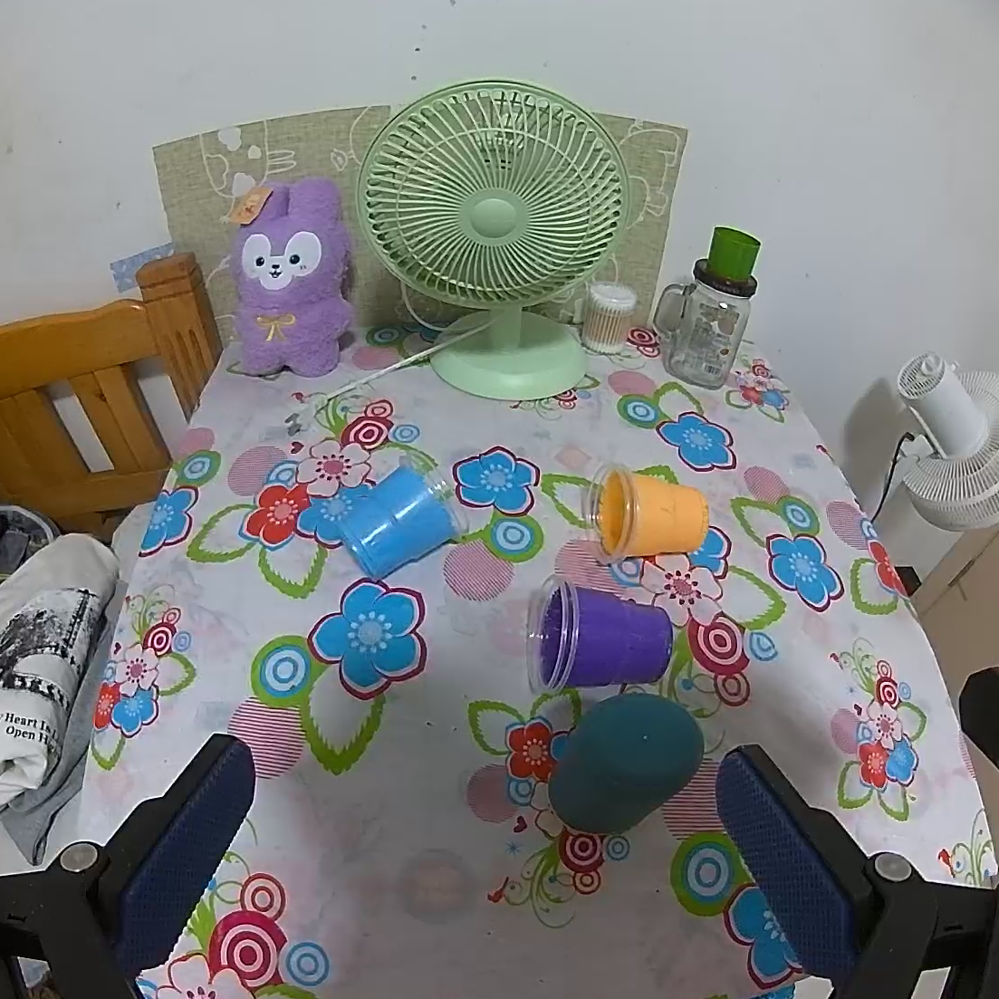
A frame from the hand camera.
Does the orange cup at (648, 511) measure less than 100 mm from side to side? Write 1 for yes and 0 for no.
1
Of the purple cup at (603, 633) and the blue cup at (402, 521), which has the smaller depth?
the purple cup
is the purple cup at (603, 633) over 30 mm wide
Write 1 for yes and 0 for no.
1
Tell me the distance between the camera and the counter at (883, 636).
about 399 mm
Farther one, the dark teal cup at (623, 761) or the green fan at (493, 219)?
the green fan
